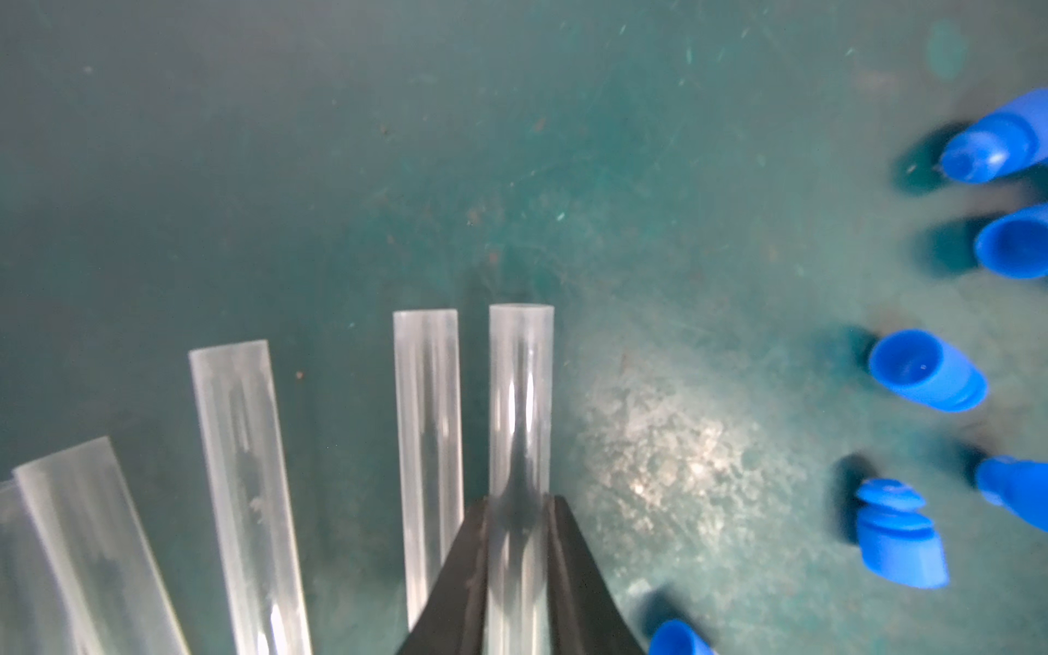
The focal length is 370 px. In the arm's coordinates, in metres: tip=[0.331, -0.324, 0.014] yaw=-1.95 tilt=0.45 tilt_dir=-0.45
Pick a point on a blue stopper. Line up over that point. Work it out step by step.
Blue stopper: pixel (900, 544)
Where the gripper would land: (520, 526)
Error right in the image ≈ 0.092 m
Error up in the image ≈ -0.002 m
Image right, in the arm's axes = (cos(yaw), sin(yaw)) = (cos(-1.95), sin(-1.95)) = (-0.370, -0.929)
Image up, in the arm's axes = (-sin(yaw), cos(yaw)) = (0.929, -0.370)
Move = error right × image right + error up × image up = 0.092 × (-0.370, -0.929) + (-0.002) × (0.929, -0.370) = (-0.036, -0.085) m
New position = tip + move = (0.331, -0.324) + (-0.036, -0.085) = (0.295, -0.409) m
Length of the move = √((-0.036)² + (-0.085)²) = 0.092 m
Lined up to begin with (within 0.02 m)? 0.092 ≥ 0.02, so no
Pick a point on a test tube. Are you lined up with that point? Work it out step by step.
Test tube: pixel (114, 549)
Where the gripper would land: (520, 526)
Error right in the image ≈ -0.100 m
Error up in the image ≈ -0.002 m
Image right, in the arm's axes = (cos(yaw), sin(yaw)) = (cos(-1.95), sin(-1.95)) = (-0.370, -0.929)
Image up, in the arm's axes = (-sin(yaw), cos(yaw)) = (0.929, -0.370)
Move = error right × image right + error up × image up = -0.100 × (-0.370, -0.929) + (-0.002) × (0.929, -0.370) = (0.035, 0.094) m
New position = tip + move = (0.331, -0.324) + (0.035, 0.094) = (0.366, -0.230) m
Length of the move = √(0.035² + 0.094²) = 0.100 m
Lined up (within 0.02 m)? 0.100 ≥ 0.02, so no
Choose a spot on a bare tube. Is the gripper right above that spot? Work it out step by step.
Bare tube: pixel (423, 331)
Where the gripper would land: (520, 526)
Error right in the image ≈ -0.024 m
Error up in the image ≈ 0.047 m
Image right, in the arm's axes = (cos(yaw), sin(yaw)) = (cos(-1.95), sin(-1.95)) = (-0.370, -0.929)
Image up, in the arm's axes = (-sin(yaw), cos(yaw)) = (0.929, -0.370)
Move = error right × image right + error up × image up = -0.024 × (-0.370, -0.929) + 0.047 × (0.929, -0.370) = (0.053, 0.005) m
New position = tip + move = (0.331, -0.324) + (0.053, 0.005) = (0.384, -0.319) m
Length of the move = √(0.053² + 0.005²) = 0.053 m
Lined up (within 0.02 m)? 0.053 ≥ 0.02, so no
